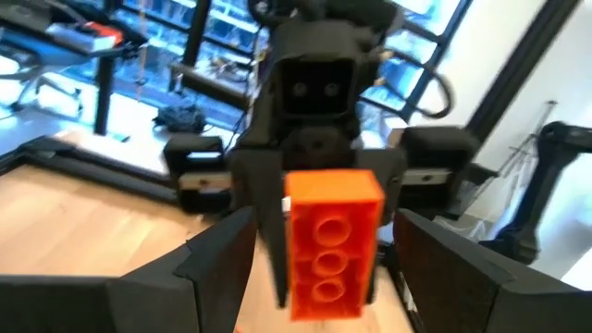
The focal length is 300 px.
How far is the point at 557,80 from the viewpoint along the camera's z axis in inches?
107.22

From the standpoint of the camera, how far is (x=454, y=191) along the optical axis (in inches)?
8.04

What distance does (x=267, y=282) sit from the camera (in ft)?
1.59

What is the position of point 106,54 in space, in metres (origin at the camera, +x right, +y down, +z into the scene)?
(-1.084, -0.651, 1.671)

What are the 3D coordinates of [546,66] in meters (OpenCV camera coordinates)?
(2.220, -0.926, 2.654)

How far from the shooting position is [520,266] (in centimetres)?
6.4

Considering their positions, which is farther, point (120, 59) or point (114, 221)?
point (120, 59)

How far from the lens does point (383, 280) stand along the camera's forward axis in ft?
1.95

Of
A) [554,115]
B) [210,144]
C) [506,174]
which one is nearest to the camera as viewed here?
[210,144]

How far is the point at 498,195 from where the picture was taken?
3.24m

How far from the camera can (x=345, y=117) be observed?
198 mm

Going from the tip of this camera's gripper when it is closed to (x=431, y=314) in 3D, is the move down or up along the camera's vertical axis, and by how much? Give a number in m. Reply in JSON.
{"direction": "down", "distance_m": 0.021}

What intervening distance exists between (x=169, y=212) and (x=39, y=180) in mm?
211

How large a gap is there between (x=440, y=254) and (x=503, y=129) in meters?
3.45

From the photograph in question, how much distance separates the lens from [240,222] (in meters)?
0.09

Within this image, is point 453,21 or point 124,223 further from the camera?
point 453,21

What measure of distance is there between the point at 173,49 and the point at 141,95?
0.57 metres

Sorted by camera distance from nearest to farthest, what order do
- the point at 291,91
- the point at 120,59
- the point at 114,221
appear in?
the point at 291,91 → the point at 114,221 → the point at 120,59

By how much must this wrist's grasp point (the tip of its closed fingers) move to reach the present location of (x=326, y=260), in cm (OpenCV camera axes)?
(0.1, 1.6, 0.5)

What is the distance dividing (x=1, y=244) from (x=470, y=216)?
3.75m

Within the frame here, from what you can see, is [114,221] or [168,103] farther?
[168,103]

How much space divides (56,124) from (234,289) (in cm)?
289.2

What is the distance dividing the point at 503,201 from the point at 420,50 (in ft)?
6.10

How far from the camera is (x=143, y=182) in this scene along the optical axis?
0.57 metres

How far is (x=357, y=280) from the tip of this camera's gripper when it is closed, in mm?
29

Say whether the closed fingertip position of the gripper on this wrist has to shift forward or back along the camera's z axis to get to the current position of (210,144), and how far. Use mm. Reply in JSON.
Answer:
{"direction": "forward", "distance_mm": 59}

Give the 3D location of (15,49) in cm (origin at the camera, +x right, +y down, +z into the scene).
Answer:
(-211.1, -89.2, 221.0)
